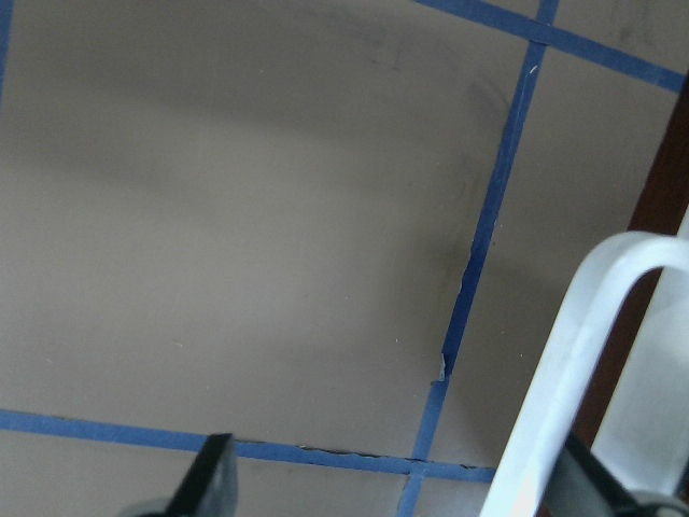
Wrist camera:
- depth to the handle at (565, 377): 0.134 meters.
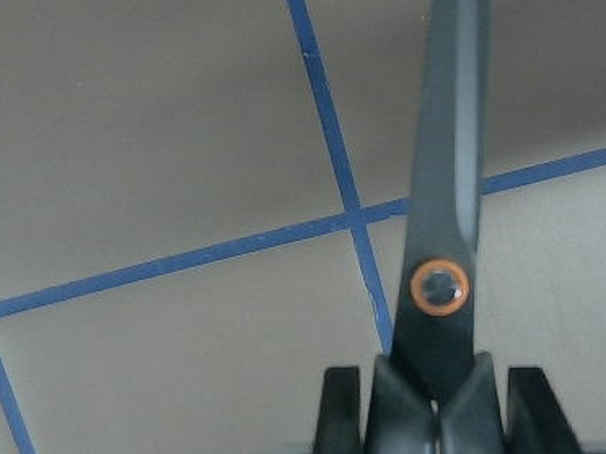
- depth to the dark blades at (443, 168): 0.140 meters.
